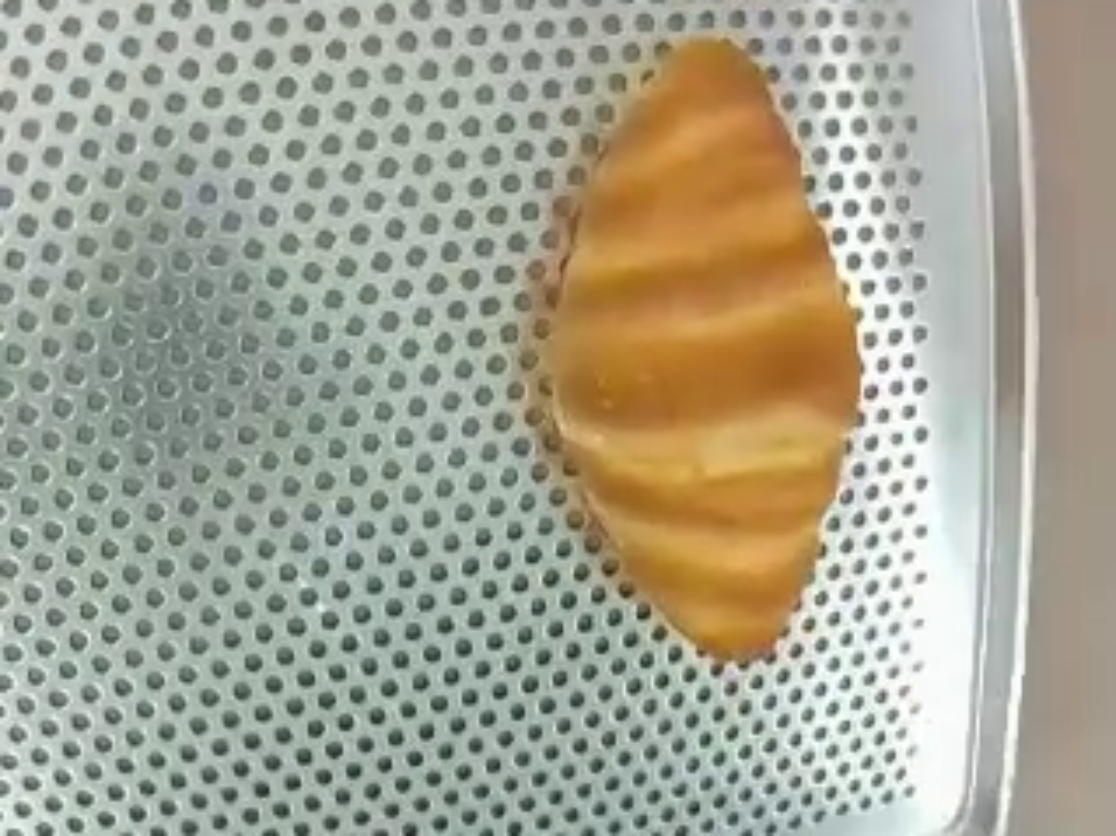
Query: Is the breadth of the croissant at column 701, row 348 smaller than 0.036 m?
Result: no
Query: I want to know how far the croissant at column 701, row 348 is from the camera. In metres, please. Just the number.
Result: 0.260
